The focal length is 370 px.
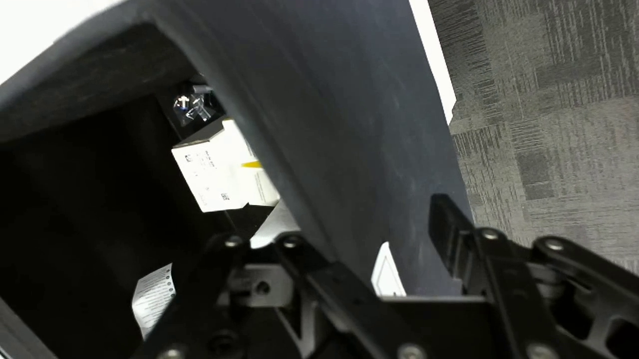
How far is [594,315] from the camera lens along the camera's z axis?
0.114 m

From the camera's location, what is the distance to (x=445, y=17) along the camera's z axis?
1.202m

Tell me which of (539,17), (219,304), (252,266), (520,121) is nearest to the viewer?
(219,304)

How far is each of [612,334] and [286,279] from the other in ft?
0.325

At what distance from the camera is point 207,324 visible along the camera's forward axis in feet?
0.279

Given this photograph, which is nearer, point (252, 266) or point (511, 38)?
point (252, 266)

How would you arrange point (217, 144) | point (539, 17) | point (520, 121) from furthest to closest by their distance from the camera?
point (520, 121), point (539, 17), point (217, 144)

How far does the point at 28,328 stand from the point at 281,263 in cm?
22.1

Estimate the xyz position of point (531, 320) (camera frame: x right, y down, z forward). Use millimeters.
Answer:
(45, 30, 79)

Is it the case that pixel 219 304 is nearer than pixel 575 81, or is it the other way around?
pixel 219 304

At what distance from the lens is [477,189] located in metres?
1.460

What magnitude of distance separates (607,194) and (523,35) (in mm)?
622

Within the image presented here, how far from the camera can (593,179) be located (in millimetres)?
1254

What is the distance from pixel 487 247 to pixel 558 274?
0.026 metres

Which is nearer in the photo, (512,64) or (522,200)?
(512,64)

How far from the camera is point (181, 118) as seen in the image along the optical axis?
0.495m

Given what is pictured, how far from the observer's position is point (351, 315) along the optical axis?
0.082 meters

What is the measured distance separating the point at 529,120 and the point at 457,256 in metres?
1.314

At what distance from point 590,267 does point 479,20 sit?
1256 millimetres

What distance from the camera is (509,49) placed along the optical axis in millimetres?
1174

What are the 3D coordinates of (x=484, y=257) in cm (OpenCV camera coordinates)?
(5.0, 2.4, 11.3)

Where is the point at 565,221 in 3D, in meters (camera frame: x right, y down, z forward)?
(0.907, 0.150, 1.370)

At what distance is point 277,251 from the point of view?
4.64 inches
